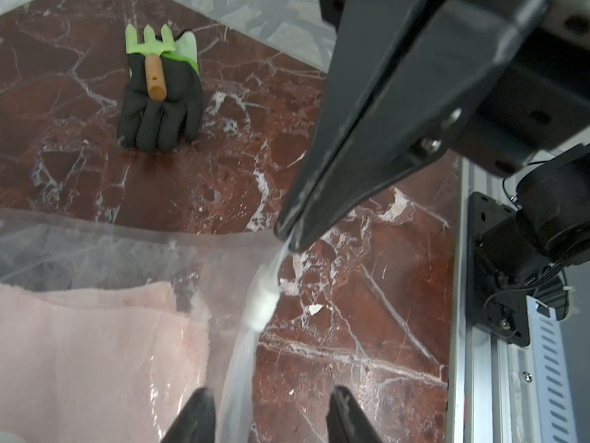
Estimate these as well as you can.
For the fingers to line up with the pink towel located at 67,372, the hand should shift 6 inches left.
The distance from the fingertips to the glove located at 154,123 is 14 inches.
Looking down the gripper's axis, the fingertips are behind the pink towel located at 67,372 by 3 inches.
